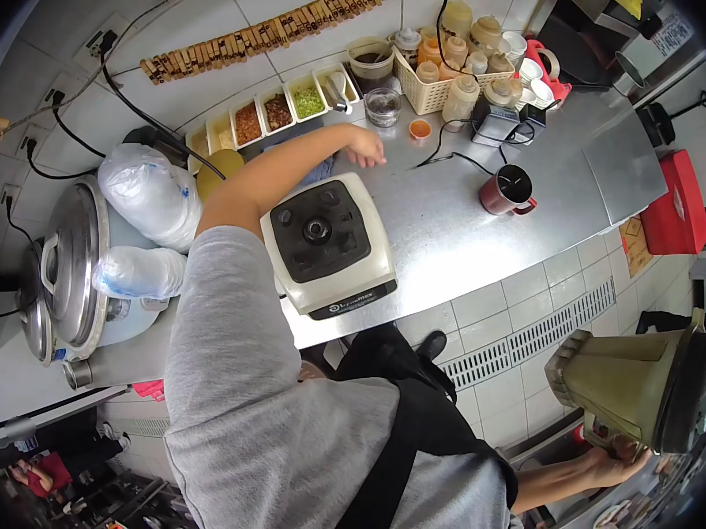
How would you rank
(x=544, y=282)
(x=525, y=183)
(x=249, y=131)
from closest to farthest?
1. (x=525, y=183)
2. (x=249, y=131)
3. (x=544, y=282)

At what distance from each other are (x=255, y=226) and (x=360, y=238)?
0.163 m

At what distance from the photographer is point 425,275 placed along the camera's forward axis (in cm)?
55.8

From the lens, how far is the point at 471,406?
1.258m

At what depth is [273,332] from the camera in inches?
7.49

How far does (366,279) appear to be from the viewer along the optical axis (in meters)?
0.407

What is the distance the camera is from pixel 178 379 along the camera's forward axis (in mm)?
133

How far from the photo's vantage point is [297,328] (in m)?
0.585

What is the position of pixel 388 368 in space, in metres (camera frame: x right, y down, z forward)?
(0.067, 0.197, 0.487)

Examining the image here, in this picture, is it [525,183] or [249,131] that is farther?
[249,131]

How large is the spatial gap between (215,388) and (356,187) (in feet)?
1.144

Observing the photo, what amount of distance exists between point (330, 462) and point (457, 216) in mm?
535

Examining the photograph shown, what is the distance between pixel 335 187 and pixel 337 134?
0.083 m

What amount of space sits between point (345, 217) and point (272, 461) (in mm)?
335

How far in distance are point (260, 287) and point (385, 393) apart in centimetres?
16.5

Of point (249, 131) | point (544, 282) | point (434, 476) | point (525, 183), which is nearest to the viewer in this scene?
point (434, 476)

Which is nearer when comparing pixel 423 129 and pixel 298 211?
pixel 298 211

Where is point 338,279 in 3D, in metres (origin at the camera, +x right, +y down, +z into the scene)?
(-0.022, 0.023, 0.414)

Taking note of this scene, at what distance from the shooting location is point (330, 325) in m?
0.581

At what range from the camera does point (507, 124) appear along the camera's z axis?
0.439 metres

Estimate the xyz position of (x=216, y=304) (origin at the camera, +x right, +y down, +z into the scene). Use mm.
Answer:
(-95, 28, 171)

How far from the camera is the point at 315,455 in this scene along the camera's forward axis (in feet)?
0.469

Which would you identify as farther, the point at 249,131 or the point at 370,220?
the point at 249,131
